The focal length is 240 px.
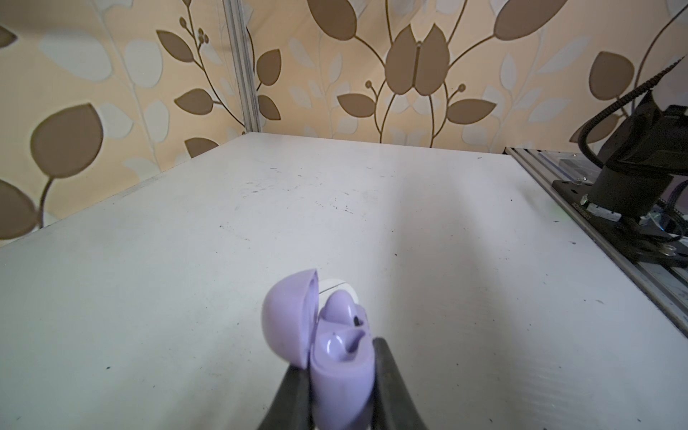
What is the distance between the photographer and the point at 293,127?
753 millimetres

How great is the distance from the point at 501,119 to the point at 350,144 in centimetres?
38.2

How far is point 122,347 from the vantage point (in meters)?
0.191

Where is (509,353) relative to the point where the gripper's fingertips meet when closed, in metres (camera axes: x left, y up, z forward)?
(-0.132, -0.053, 0.097)

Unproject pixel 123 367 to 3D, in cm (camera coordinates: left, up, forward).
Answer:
(16.5, -10.7, 17.9)

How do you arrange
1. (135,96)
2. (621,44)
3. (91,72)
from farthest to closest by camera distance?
(621,44) > (135,96) > (91,72)

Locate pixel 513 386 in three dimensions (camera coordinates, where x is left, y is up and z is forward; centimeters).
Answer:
(-12.1, -11.5, 17.1)

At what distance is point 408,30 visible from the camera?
0.567 metres

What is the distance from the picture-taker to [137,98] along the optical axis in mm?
441

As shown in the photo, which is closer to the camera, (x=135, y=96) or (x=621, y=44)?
(x=135, y=96)

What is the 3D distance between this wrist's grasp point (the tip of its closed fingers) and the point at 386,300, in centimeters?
14.4

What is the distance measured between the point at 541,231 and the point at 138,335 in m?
0.459

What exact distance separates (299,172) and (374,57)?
36.6 cm

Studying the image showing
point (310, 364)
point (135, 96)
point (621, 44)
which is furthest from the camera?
point (621, 44)

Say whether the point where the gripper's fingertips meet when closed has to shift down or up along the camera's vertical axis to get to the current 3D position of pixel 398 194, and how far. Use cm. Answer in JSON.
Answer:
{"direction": "up", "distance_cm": 8.1}

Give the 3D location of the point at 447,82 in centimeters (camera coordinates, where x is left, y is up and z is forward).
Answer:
(-25.7, 30.4, 59.4)

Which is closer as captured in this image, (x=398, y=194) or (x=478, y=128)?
(x=398, y=194)

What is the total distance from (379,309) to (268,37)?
0.721m

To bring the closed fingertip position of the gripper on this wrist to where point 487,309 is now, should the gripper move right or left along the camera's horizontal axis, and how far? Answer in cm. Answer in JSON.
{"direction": "right", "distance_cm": 13.5}

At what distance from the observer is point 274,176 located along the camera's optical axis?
46.0 cm

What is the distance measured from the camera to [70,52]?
1.146ft

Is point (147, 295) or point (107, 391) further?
point (147, 295)

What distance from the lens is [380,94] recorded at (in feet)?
2.120

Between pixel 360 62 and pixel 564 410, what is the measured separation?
0.683 meters

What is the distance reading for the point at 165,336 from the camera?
20.0 centimetres

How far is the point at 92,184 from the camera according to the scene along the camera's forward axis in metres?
0.392

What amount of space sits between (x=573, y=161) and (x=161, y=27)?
0.894 meters
